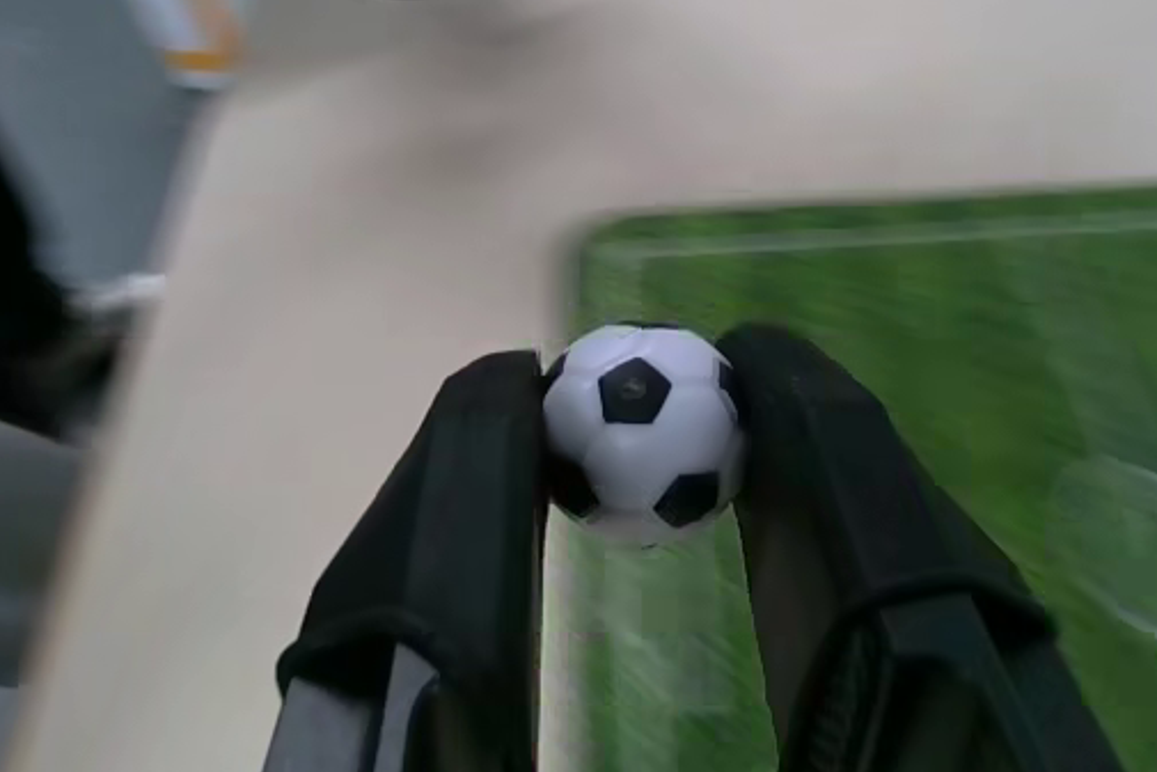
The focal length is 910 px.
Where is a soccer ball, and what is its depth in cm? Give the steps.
Position in the image: (647, 436)
Edge pixels: (632, 325), (658, 543)
Apparent span = √((658 - 632)² + (543 - 325)²) = 220 px
Real span ≈ 2.1 cm
Depth = focal length · real span / apparent span = 910 · 2.1 / 220 = 8.7 cm
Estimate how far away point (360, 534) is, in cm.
6.6
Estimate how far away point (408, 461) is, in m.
0.073
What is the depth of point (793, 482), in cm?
7.0
